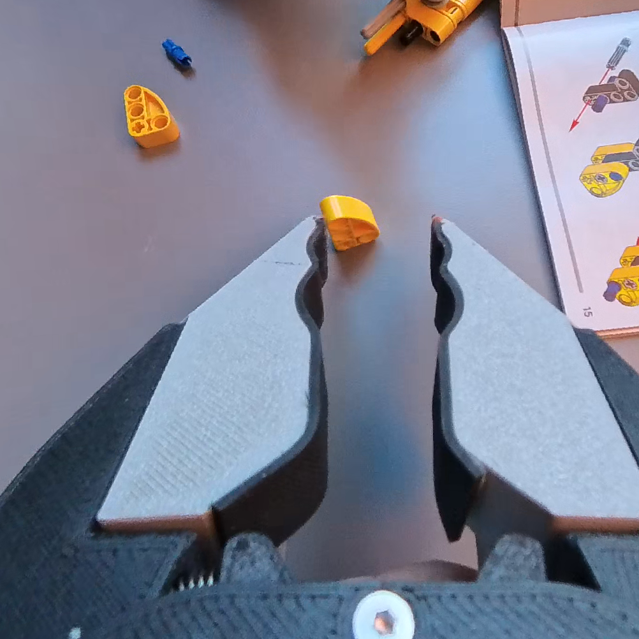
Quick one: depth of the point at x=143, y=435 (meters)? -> 0.079 meters.
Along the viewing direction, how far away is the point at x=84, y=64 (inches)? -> 8.3 inches.
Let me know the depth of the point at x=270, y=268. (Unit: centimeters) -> 11.2 centimeters.
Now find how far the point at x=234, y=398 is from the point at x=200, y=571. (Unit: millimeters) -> 24 millimeters.
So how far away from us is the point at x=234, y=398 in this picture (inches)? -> 3.3 inches.
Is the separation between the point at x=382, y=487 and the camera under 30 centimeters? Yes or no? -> Yes.
